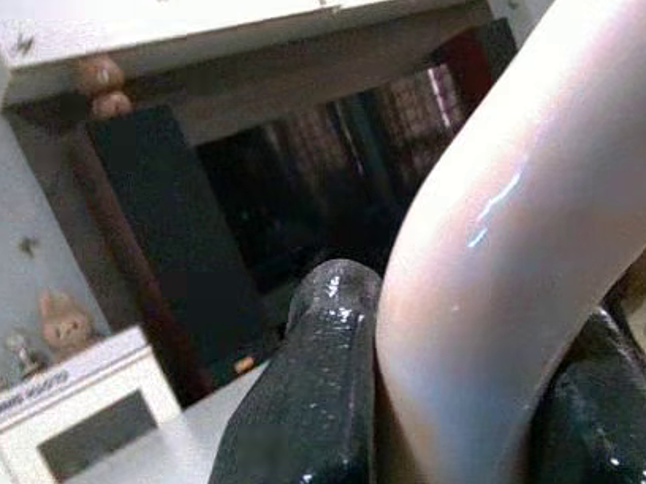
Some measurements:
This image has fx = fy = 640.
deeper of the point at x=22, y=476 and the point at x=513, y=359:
point at x=22, y=476
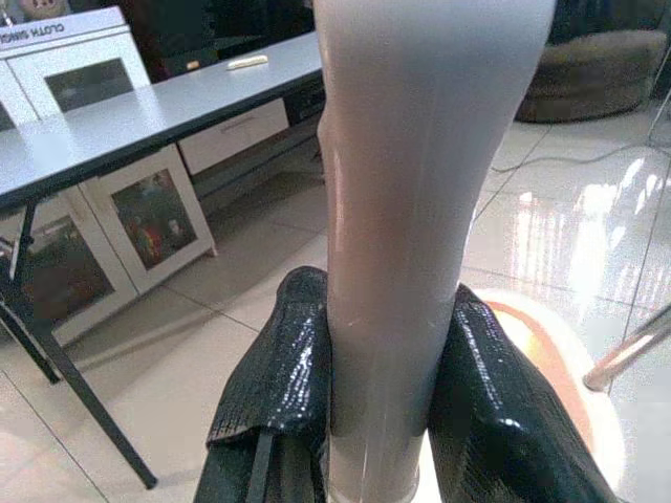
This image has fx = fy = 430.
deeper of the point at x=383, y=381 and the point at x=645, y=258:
point at x=645, y=258
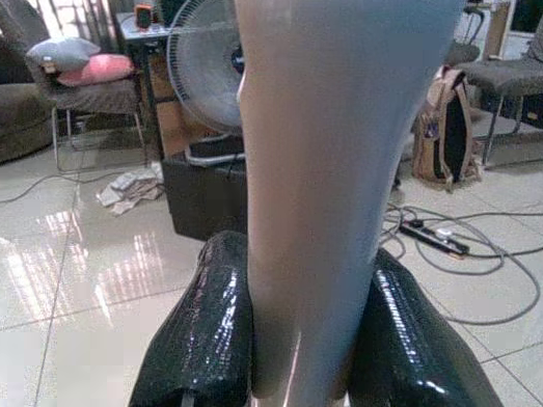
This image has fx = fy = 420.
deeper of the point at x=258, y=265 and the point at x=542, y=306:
point at x=542, y=306
